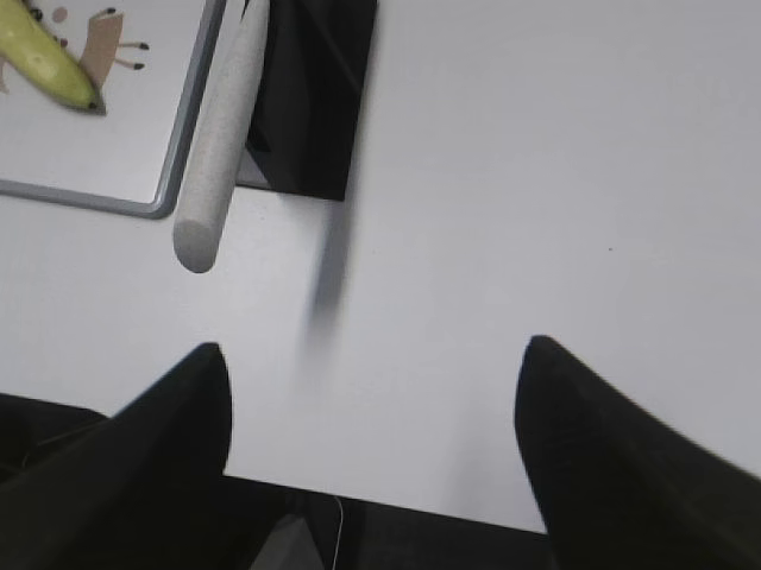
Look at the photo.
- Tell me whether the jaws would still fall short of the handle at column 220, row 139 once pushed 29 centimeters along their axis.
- No.
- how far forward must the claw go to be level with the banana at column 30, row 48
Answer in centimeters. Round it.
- 31 centimeters or so.
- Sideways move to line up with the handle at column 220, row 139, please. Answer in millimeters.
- Approximately 63 millimeters to the left.
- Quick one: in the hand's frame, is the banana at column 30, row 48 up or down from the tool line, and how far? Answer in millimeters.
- The gripper should go 43 millimeters up.
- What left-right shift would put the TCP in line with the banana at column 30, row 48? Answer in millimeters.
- About 217 millimeters to the left, I think.
